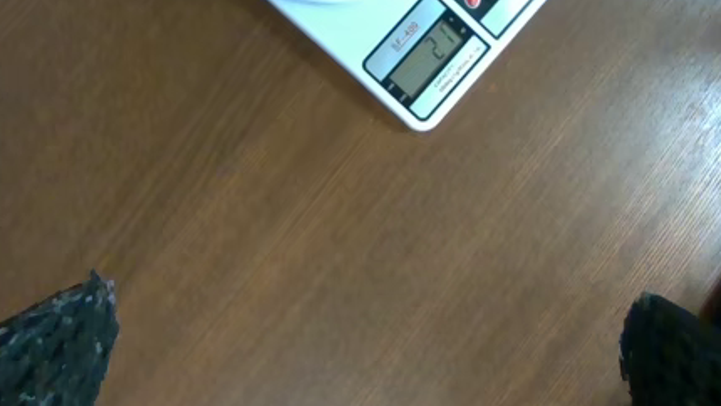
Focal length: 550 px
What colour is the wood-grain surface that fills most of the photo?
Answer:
Brown
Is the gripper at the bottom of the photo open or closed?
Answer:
It is open
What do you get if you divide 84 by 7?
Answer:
Dividing 84 by 7 gives 12.
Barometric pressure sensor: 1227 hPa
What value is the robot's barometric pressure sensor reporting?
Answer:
The barometric pressure sensor is reporting 1227 hPa.
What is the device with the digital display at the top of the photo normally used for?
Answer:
It is normally used for weighing things, such as cooking ingredients.
Determine whether the scale located at (465,24) is positioned to the right of the gripper in the frame.
Answer:
yes
What's the along-axis gap between the gripper tips and the scale located at (465,24)? Round it.
Answer:
28cm
